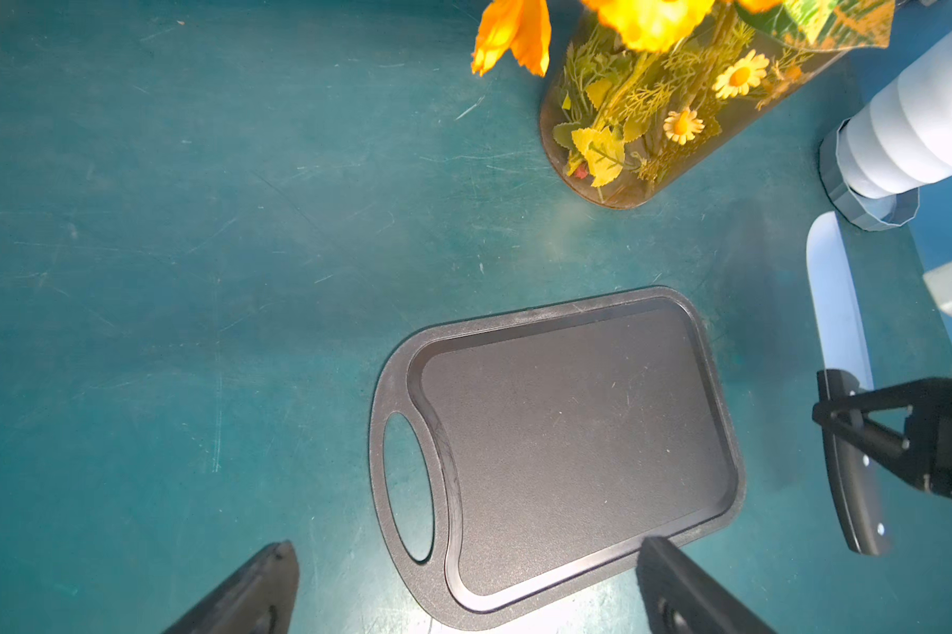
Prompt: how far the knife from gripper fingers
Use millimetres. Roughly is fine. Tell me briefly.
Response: Around 363 millimetres, I'd say.

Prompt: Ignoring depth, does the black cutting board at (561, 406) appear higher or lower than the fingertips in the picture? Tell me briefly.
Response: In the picture, the black cutting board at (561, 406) appears higher than the fingertips.

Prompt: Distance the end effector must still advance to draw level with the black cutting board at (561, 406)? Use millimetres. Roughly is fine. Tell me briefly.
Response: Roughly 167 millimetres.

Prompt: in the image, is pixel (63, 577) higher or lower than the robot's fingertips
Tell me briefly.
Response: In the image, pixel (63, 577) appears lower than the robot's fingertips.

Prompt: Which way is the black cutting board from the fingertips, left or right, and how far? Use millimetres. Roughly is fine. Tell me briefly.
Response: Around 73 millimetres right.

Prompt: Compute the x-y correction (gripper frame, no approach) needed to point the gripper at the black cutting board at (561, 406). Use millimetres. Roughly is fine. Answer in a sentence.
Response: It's 73 millimetres right and 92 millimetres down in the gripper's frame.

